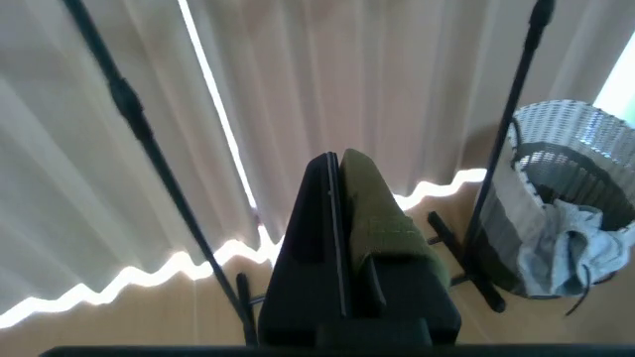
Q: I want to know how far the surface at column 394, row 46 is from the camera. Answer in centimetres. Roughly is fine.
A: about 86 cm
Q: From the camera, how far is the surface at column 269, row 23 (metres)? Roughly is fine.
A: about 0.72 m
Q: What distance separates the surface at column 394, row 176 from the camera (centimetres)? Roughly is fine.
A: about 117 cm
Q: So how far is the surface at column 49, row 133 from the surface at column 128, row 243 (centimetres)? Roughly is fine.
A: about 42 cm
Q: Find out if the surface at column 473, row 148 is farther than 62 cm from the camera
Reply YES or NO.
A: YES
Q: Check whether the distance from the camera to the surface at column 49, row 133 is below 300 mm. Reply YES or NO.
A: NO
